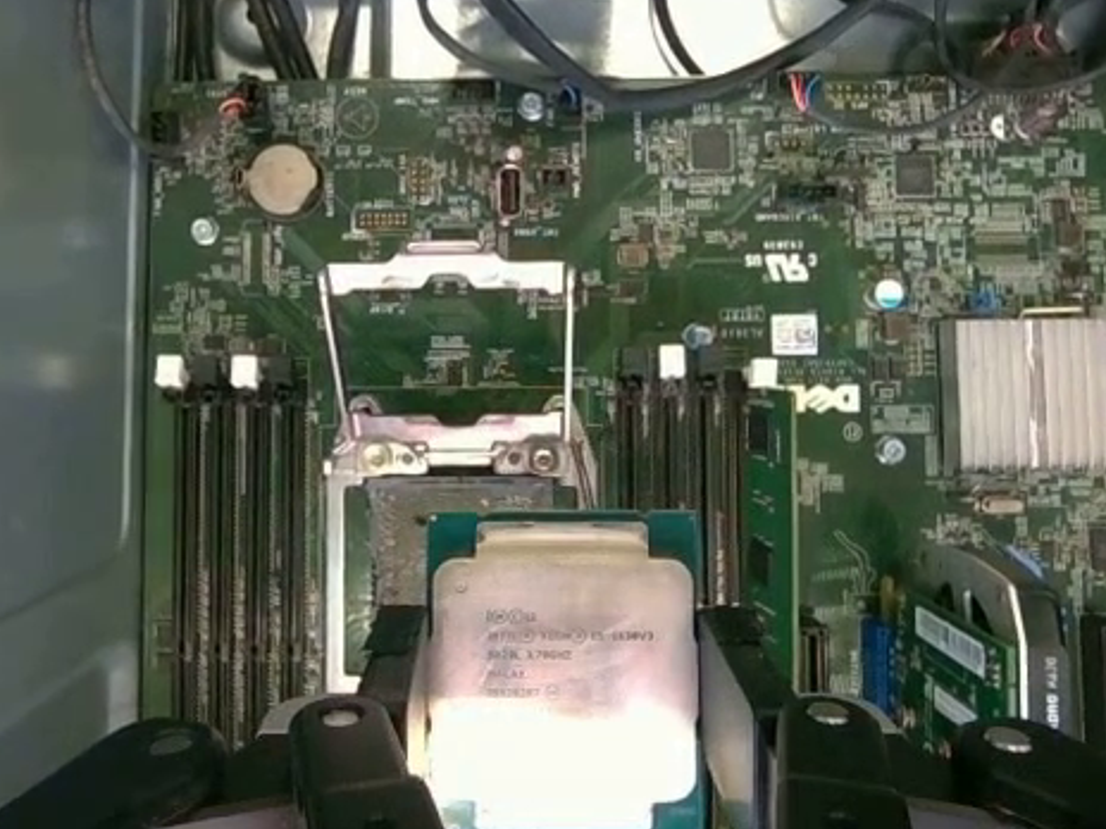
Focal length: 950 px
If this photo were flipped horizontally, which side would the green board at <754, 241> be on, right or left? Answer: Left.
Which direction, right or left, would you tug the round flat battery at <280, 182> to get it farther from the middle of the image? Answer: Left.
